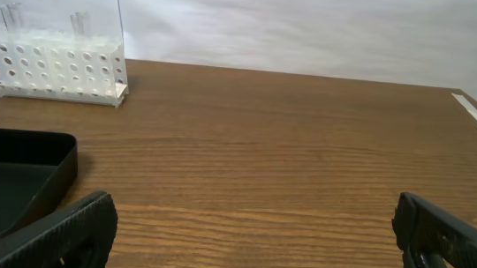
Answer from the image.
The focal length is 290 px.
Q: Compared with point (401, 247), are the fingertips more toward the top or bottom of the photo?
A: Top.
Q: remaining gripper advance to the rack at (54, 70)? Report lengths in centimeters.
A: 30.2 centimeters.
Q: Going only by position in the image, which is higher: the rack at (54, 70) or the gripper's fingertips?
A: The rack at (54, 70).
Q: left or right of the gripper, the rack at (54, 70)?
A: Left.
